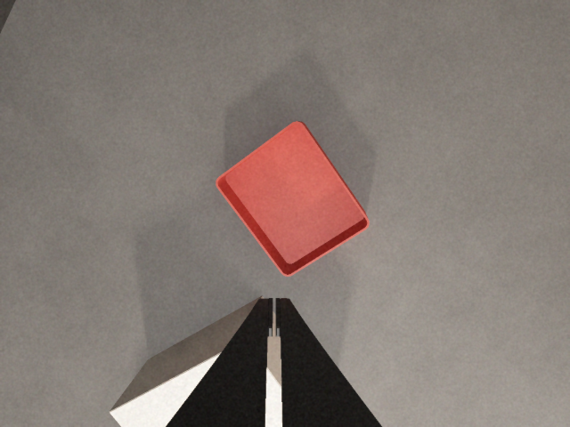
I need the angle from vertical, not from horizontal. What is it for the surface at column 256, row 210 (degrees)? 90
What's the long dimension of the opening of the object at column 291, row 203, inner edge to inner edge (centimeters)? 10.4
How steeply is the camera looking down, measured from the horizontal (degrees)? 74
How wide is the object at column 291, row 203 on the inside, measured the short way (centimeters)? 8.7
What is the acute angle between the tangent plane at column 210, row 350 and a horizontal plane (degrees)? 90
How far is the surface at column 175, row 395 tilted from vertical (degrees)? 90
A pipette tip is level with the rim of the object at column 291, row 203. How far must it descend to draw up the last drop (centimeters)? 2.6
